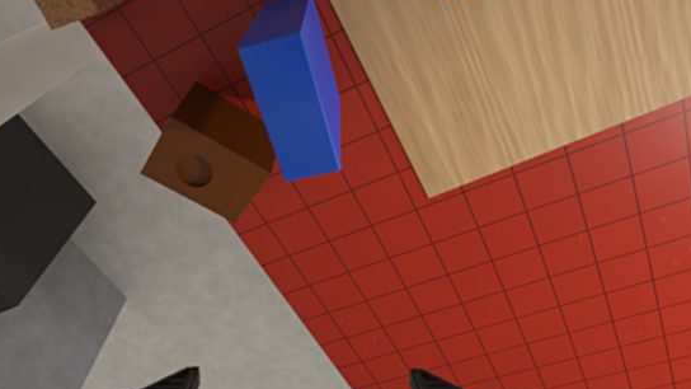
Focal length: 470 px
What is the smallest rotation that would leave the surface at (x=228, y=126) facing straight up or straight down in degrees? 90 degrees
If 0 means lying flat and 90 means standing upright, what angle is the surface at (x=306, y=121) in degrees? 0 degrees
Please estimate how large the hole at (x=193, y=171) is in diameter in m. 0.025 meters
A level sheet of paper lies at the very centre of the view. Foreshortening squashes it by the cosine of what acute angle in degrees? 34 degrees
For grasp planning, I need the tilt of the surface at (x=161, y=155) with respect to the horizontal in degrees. 0 degrees
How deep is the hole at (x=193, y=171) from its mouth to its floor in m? 0.004 meters
